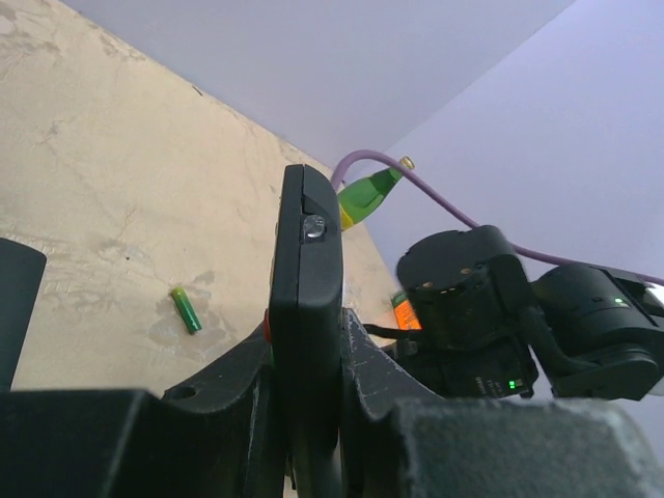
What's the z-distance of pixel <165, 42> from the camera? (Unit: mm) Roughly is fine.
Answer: 566 mm
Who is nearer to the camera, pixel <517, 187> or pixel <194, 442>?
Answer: Pixel <194, 442>
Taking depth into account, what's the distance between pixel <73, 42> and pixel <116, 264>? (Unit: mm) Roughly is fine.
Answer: 296 mm
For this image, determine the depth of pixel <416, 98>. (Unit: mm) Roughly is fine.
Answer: 884 mm
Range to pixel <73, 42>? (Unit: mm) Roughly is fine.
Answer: 449 mm
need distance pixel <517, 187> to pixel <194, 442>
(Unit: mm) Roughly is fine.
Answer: 882 mm
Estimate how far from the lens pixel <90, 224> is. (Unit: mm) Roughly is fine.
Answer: 331 mm
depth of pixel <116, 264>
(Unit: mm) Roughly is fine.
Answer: 331 mm
